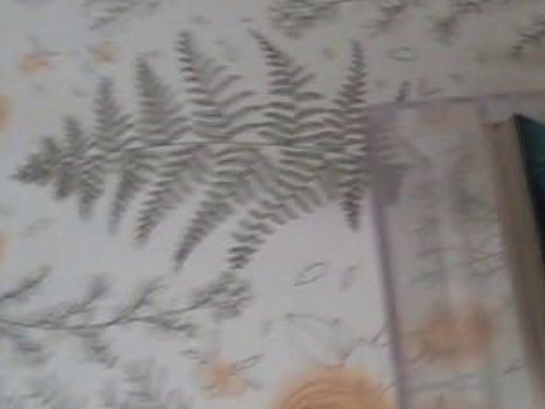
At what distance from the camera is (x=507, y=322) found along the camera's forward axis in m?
0.227

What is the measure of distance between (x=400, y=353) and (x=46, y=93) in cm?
18.2

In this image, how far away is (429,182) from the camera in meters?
0.252

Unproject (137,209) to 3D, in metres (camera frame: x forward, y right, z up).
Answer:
(0.281, -0.050, -0.002)

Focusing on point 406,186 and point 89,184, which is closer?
point 406,186

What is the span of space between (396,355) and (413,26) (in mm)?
128

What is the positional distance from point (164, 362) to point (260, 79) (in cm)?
11.4

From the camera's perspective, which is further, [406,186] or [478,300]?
[406,186]

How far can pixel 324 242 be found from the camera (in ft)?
0.837

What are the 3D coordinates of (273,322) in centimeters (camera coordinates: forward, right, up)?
(25.0, 0.1, -4.1)

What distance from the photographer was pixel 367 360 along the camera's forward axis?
237 millimetres

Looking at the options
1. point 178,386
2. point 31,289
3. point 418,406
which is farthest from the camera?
point 31,289

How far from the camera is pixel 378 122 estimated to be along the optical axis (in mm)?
266

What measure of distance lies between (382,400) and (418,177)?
3.15 inches

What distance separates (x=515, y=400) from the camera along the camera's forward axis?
0.717 feet

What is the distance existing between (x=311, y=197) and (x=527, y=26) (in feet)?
0.347

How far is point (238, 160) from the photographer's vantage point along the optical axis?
27.6 centimetres

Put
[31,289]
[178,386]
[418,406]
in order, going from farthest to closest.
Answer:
[31,289] > [178,386] > [418,406]

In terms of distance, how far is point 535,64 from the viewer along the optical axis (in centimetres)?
25.6

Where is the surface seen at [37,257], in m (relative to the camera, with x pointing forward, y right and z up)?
(0.285, -0.088, -0.020)

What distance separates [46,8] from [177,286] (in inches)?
5.69

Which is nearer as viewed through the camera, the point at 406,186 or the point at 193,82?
the point at 406,186

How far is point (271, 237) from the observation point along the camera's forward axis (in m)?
0.262
